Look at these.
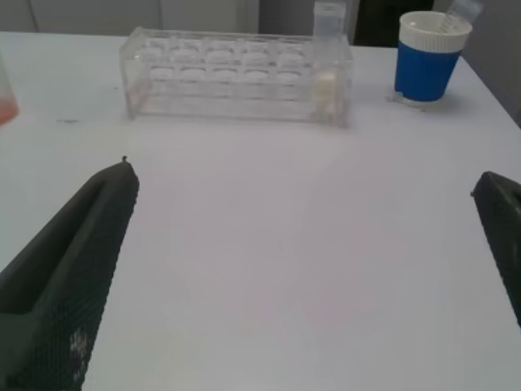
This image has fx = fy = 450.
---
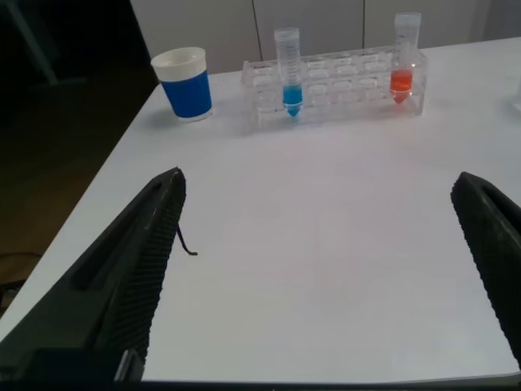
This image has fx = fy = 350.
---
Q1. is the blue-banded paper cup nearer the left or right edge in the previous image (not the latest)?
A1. right

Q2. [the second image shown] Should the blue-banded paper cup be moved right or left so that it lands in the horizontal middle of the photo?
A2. right

